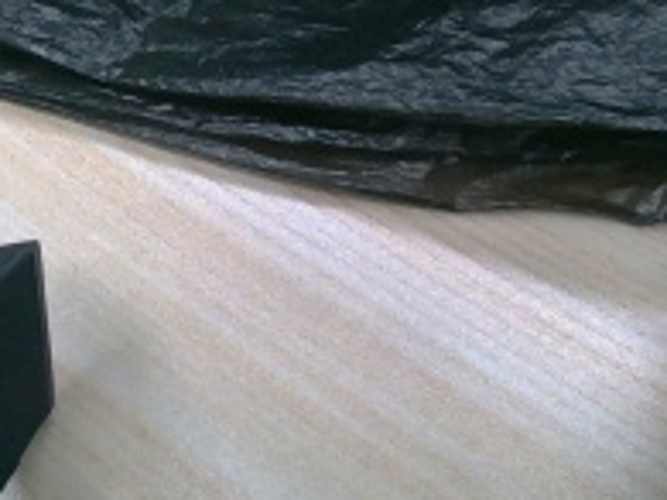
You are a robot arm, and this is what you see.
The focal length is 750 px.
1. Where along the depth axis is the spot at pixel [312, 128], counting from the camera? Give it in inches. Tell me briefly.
The camera is 5.0 in from the spot at pixel [312, 128].
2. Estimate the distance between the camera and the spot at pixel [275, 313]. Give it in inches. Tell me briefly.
Maybe 4.7 in.
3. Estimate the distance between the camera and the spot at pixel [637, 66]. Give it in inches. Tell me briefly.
The spot at pixel [637, 66] sits about 4.5 in away.
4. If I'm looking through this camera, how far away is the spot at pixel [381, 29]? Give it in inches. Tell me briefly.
Depth: 4.9 in.
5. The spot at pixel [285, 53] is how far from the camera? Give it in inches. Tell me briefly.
Approximately 4.9 in.
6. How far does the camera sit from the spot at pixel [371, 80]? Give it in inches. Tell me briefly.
It's about 4.8 in away.
